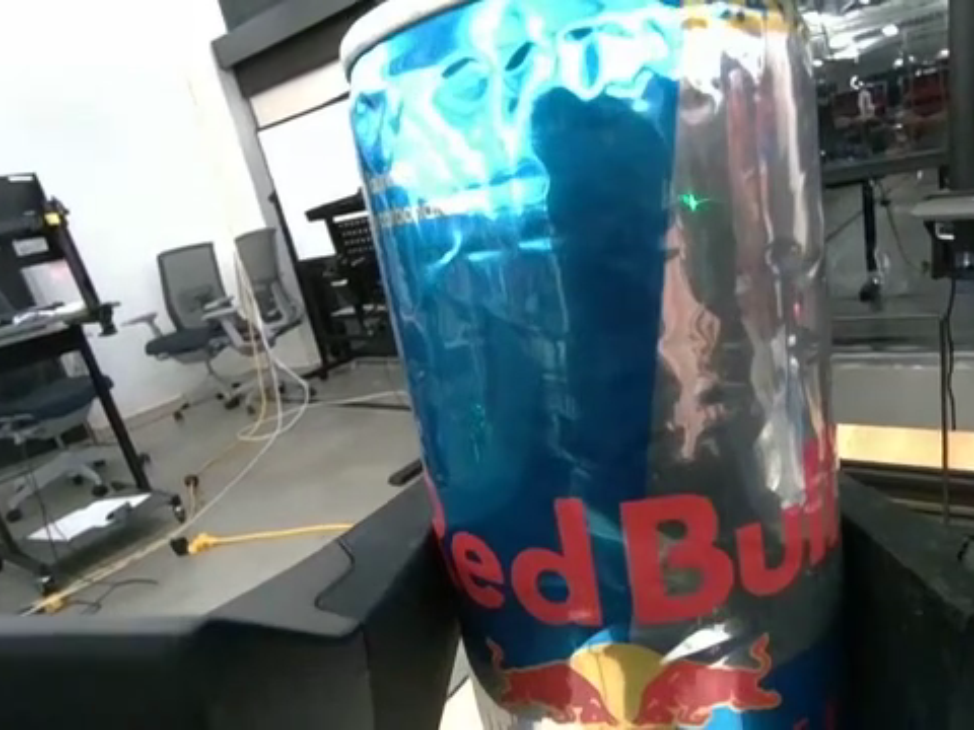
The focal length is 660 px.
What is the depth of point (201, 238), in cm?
404.0
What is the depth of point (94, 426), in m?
3.430
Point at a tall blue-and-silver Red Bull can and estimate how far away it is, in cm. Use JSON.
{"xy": [599, 386], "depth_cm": 6.2}
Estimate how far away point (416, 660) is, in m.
0.074
